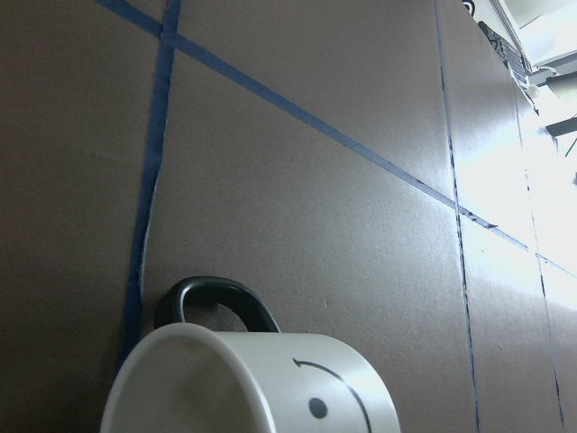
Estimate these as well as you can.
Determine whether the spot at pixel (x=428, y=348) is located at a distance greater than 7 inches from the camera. Yes.
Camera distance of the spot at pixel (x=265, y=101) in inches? It's about 11.2 inches away.
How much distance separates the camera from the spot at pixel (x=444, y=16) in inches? Looks like 23.9 inches.
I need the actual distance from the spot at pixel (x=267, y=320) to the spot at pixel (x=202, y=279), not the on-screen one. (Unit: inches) ~1.7 inches
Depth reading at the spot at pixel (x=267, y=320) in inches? Approximately 8.7 inches.
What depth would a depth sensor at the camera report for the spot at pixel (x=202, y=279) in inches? It's 7.9 inches away.
